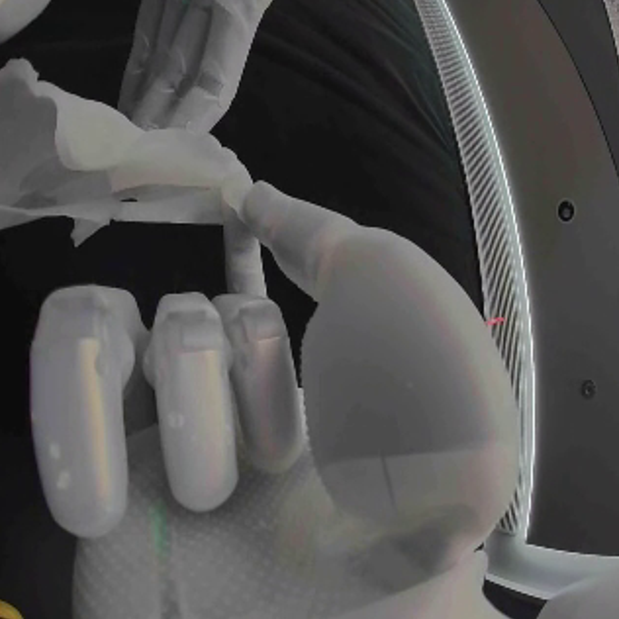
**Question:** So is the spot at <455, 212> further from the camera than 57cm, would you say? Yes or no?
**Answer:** yes

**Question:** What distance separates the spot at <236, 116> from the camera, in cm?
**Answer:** 55.6

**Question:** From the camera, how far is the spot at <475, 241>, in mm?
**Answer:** 1128

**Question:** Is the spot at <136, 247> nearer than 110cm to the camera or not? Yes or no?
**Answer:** yes

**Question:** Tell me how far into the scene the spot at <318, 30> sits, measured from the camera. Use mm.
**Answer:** 749

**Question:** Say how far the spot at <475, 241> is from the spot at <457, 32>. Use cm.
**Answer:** 113.1

